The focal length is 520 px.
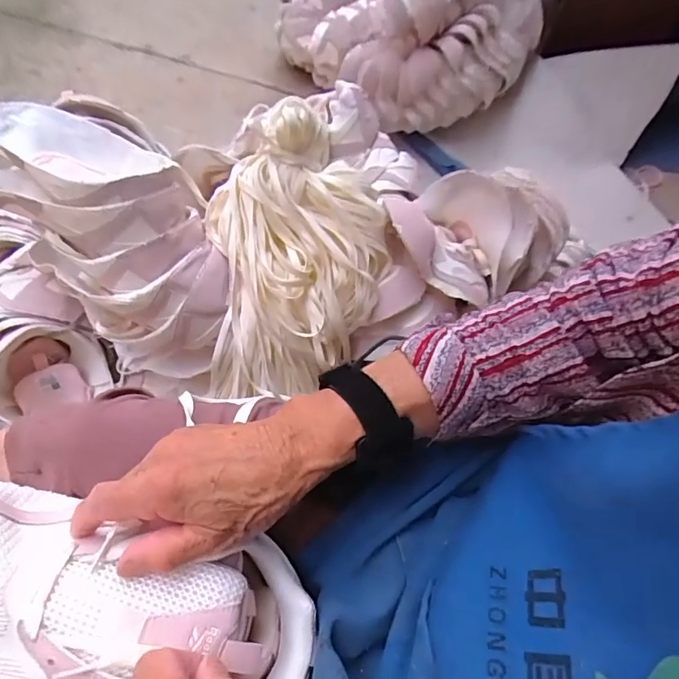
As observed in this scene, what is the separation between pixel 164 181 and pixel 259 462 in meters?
0.426

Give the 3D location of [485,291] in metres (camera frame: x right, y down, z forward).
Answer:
(0.164, -0.052, 0.610)

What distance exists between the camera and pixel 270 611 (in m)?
0.320

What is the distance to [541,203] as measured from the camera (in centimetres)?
72.4

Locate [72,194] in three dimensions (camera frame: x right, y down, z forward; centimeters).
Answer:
(-28.6, -15.3, 55.0)

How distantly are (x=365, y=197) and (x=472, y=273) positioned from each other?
0.154 m

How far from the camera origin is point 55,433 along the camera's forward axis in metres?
0.394

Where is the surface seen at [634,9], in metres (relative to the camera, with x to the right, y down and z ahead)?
(0.590, -0.660, 1.152)

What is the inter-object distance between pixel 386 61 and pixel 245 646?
1136 millimetres

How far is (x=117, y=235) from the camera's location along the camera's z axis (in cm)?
57.0

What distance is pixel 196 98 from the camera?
1.227m

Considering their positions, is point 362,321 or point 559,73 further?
point 559,73

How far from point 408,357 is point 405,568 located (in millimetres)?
137

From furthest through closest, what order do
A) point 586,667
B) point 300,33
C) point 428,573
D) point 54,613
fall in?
point 300,33 > point 428,573 > point 54,613 > point 586,667

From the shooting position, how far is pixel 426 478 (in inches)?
13.58

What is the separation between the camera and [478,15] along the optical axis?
3.536 feet

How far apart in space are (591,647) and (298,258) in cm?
43.5

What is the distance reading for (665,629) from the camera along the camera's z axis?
0.202m

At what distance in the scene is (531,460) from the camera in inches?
11.73

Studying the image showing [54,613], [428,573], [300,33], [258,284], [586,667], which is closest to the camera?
[586,667]

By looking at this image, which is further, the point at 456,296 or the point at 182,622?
the point at 456,296

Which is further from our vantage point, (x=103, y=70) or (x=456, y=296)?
(x=103, y=70)

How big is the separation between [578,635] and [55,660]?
0.818ft
